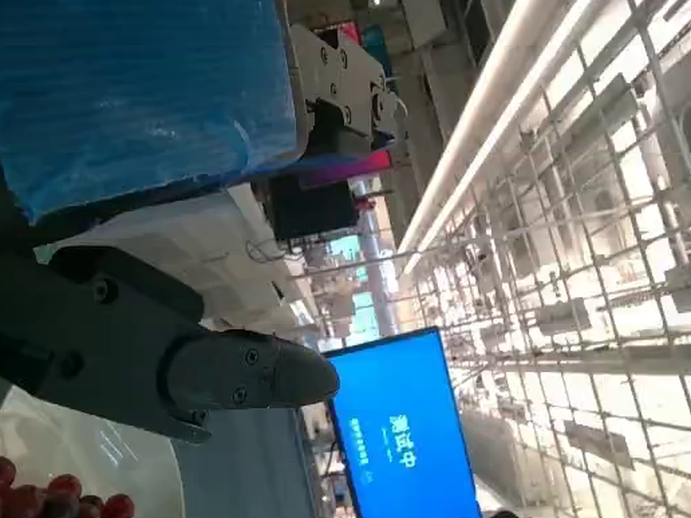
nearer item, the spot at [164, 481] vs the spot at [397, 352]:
The spot at [164, 481]
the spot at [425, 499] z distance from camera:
4.5 feet
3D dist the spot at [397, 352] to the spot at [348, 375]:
0.5 feet
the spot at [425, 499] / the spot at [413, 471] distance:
0.3 feet
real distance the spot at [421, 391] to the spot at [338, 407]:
0.7 feet
